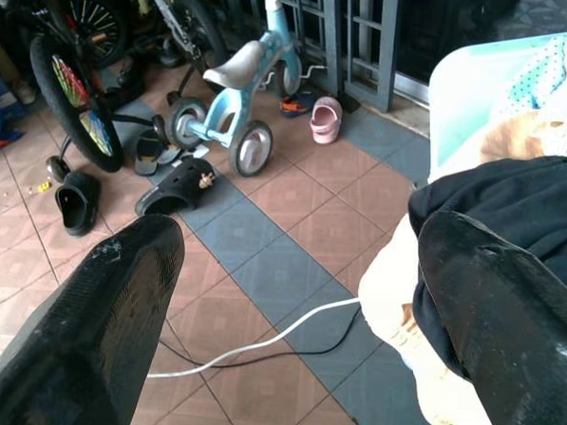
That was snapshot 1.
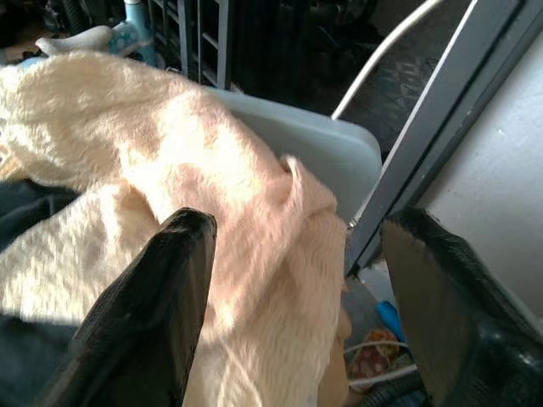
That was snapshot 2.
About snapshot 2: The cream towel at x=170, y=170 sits 19 cm from the camera.
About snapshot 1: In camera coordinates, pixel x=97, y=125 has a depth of 126 cm.
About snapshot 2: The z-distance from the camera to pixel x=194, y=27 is 108 cm.
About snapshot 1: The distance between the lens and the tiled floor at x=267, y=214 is 112 cm.
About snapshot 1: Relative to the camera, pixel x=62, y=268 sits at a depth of 113 cm.
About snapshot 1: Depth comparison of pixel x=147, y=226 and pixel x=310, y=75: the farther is pixel x=310, y=75.
